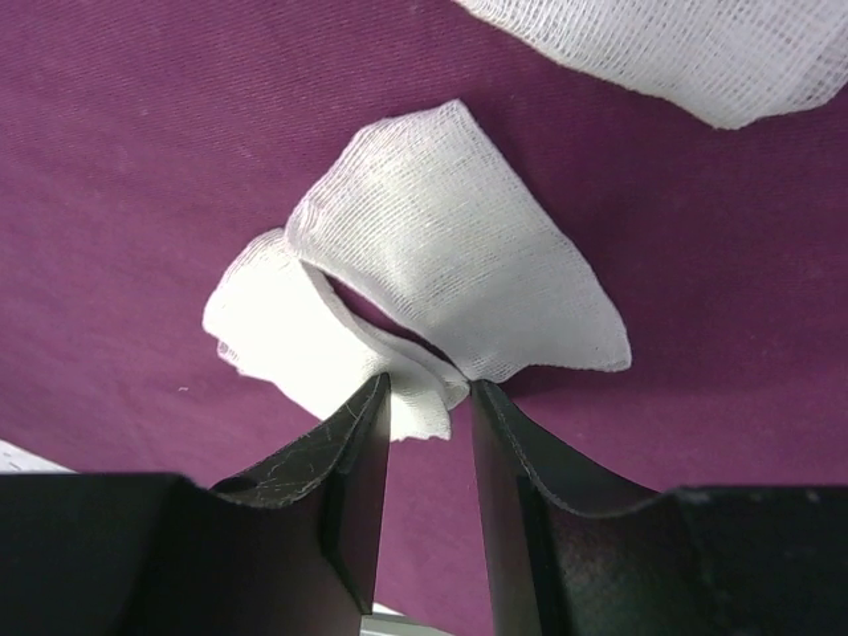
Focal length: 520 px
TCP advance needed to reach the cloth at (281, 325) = 1 centimetre
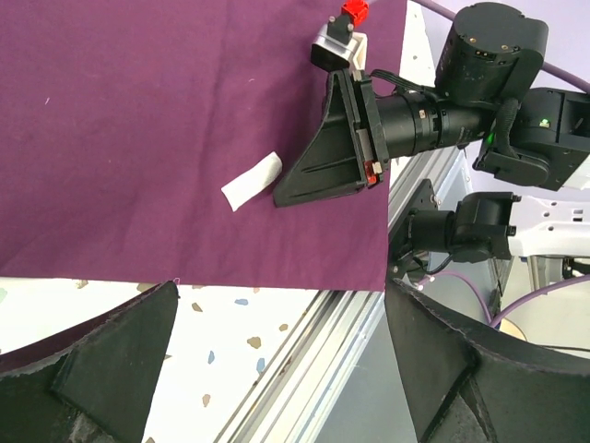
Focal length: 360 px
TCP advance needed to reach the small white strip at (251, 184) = 16 centimetres
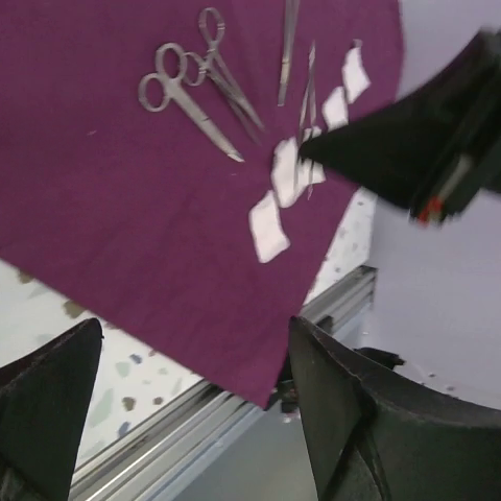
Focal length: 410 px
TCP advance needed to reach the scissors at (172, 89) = 23 centimetres
